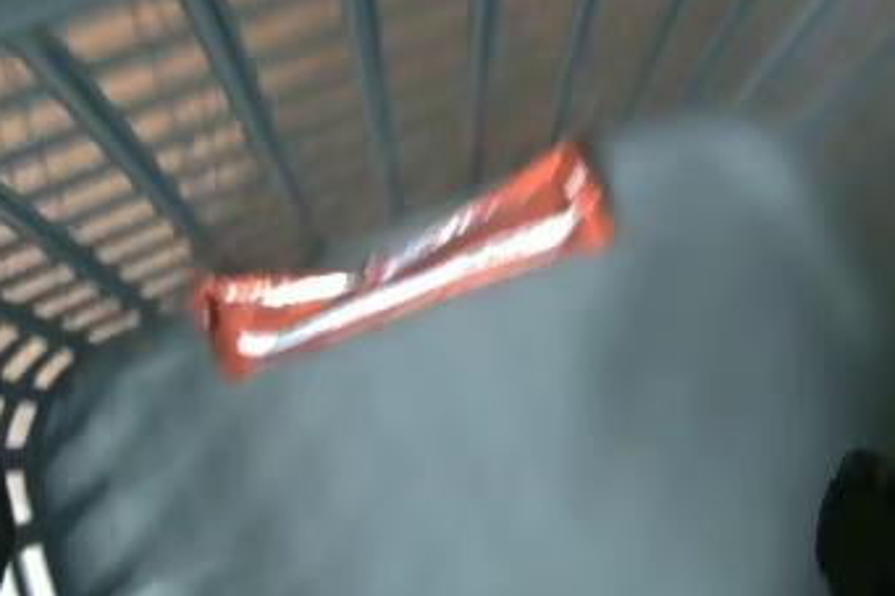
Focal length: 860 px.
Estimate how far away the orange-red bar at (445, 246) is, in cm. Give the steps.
Real span ≈ 18.5 cm
Opposite edges: (208, 336), (604, 187)
Apparent span = √((604 − 208)² + (336 − 187)²) = 423 px
Depth = focal length × real span ÷ apparent span = 860 × 18.5 ÷ 423 = 37.6 cm
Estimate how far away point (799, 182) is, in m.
0.377
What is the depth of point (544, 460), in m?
0.357
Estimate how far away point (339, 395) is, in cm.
36.8
